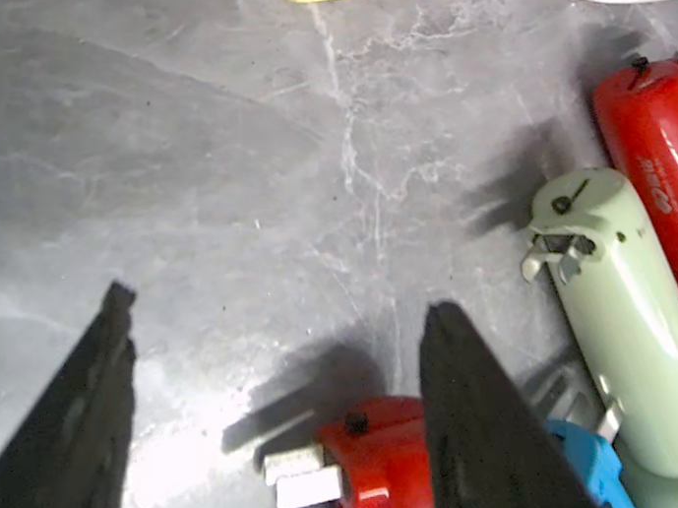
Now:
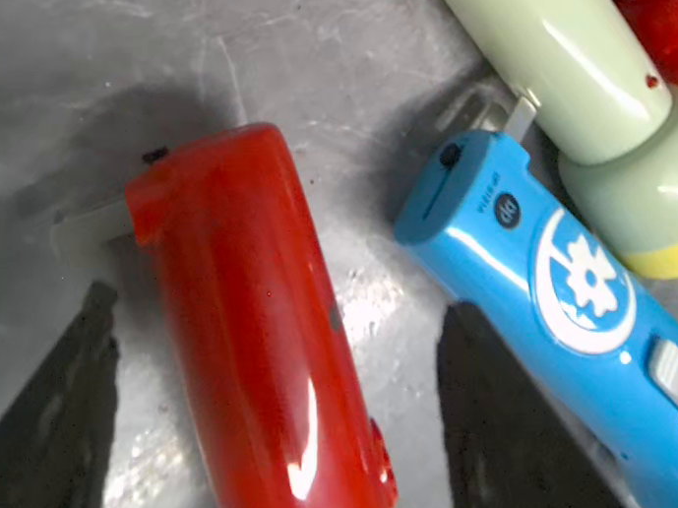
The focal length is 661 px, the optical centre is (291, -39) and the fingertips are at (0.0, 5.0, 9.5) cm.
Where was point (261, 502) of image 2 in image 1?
out of view
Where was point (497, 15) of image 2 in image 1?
[612, 332]
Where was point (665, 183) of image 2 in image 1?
out of view
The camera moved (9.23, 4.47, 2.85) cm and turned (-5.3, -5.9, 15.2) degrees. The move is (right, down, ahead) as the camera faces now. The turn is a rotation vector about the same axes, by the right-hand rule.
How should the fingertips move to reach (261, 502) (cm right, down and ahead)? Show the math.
In image 1: out of view, so can't triangulate
Depth by eye ~ 12.6 cm
Right of the camera ~ -0.6 cm
Down from the camera ~ 9.7 cm
From the fingertips = (right, down, depth) - fingertips = (-0.6, 9.7, 12.6) - (0.0, 5.0, 9.5) = (-0.6, 4.7, 3.1) cm
Between the fingers? no
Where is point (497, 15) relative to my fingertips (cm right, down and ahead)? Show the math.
In image 1: (612, 332)
Lens distortion: small
Corrected for the turn = (612, 332) rotated by (5.3, 5.9, -15.2) degrees = (767, 170)
Disparity in x = 767 - 497 = 270 px
Pixels from centre = 767 - 291 = 476 px
Depth = (focal length * move right - pixels from centre * move ahead) / disparity = (661 * 9.23 - 476 * 2.85) / 270 = (6101.03 - 1356.6) / 270 = 4744.43 / 270 = 17.6 cm
Right of the camera = (x - centre x) * depth / focal length = (497 - 291) * 17.6 / 661 = 5.5 cm
Down from the camera = (y - centre y) * depth / focal length = (15 - (-39)) * 17.6 / 661 = 1.4 cm
From the fingertips = (right, down, depth) - fingertips = (5.5, 1.4, 17.6) - (0.0, 5.0, 9.5) = (5.5, -3.6, 8.1) cm
Between the fingers? no
